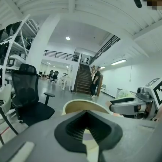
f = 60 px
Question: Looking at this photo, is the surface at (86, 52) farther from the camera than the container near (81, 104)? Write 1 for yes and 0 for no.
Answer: 1

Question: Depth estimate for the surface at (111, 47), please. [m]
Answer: It's 2.384 m away.

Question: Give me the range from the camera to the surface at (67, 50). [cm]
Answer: Looks like 561.7 cm.

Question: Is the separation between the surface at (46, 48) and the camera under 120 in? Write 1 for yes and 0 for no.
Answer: 0

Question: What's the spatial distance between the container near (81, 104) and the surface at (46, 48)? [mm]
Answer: approx 7109 mm

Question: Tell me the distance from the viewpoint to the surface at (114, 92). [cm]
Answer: Estimated at 306.7 cm.

